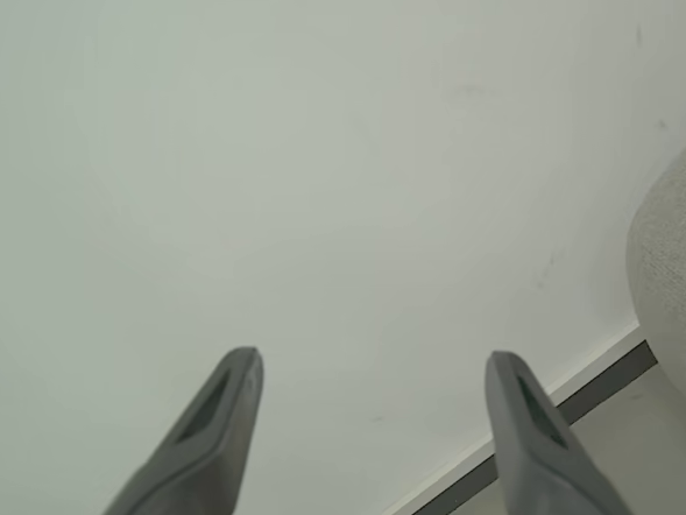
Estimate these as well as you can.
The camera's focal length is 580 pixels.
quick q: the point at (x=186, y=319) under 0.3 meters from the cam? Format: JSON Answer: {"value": false}
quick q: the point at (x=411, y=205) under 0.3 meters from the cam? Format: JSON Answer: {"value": false}
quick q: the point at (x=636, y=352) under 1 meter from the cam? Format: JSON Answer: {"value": true}
